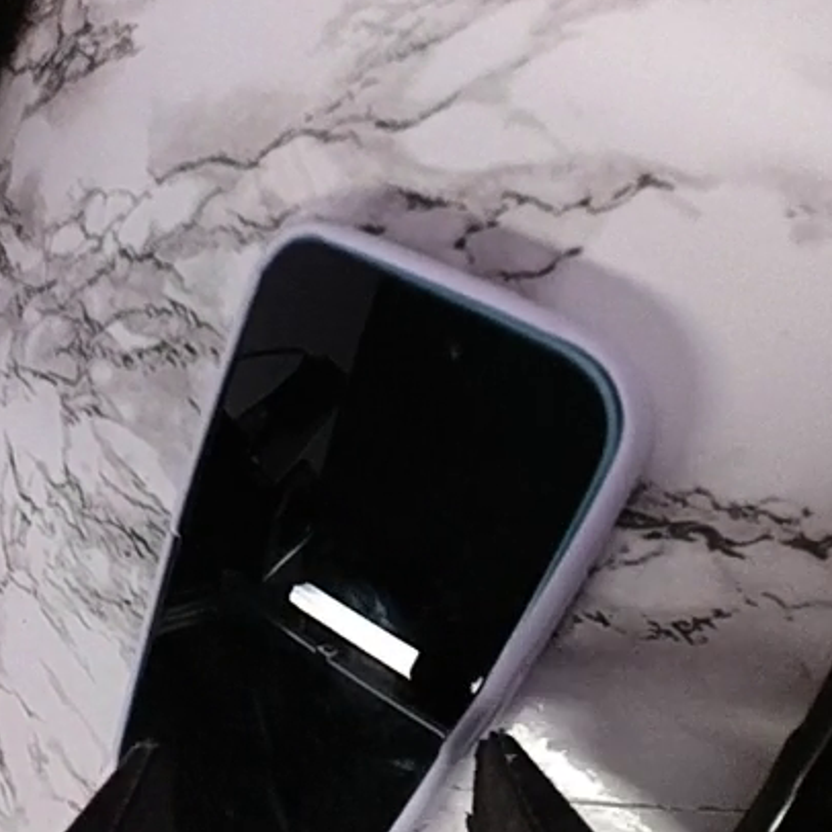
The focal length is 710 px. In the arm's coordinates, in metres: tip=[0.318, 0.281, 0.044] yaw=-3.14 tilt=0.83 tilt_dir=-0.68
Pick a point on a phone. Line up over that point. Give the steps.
Phone: pixel (421, 458)
Going straight down, the gripper lands at: (390, 741)
Gap right in the image ≈ 0.006 m
Gap up in the image ≈ 0.046 m
Image right, in the arm's axes = (cos(yaw), sin(yaw)) = (cos(-3.14), sin(-3.14)) = (-1.000, -0.002)
Image up, in the arm's axes = (-sin(yaw), cos(yaw)) = (0.002, -1.000)
Move = gap right × image right + gap up × image up = 0.006 × (-1.000, -0.002) + 0.046 × (0.002, -1.000) = (-0.006, -0.046) m
Goal = tip + move = (0.318, 0.281) + (-0.006, -0.046) = (0.312, 0.235) m
Length of the move = √((-0.006)² + (-0.046)²) = 0.046 m
Lined up before the move (within 0.02 m)? 0.046 ≥ 0.02, so no
